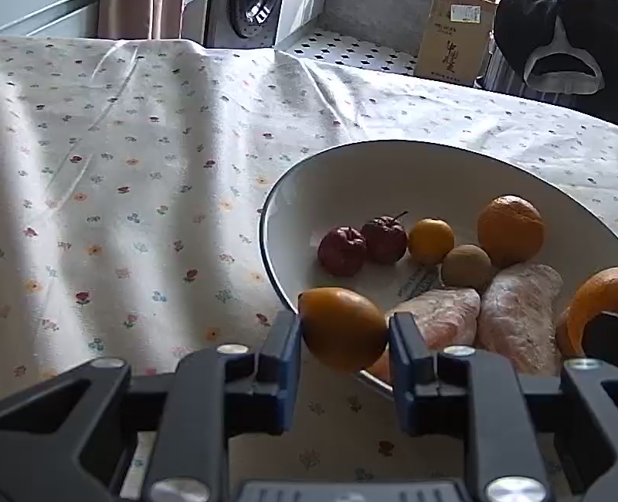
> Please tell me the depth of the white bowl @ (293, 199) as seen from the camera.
28.8 centimeters from the camera.
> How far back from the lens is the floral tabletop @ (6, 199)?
Close to 27.3 centimeters.
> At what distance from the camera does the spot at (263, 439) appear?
Around 21.5 centimeters.
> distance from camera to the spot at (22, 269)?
Estimated at 24.3 centimeters.
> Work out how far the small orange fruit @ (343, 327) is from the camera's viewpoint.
Its depth is about 14.4 centimeters.
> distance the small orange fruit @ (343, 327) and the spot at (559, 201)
23.5 centimeters or so.
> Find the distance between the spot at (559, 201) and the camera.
I'd say 32.4 centimeters.
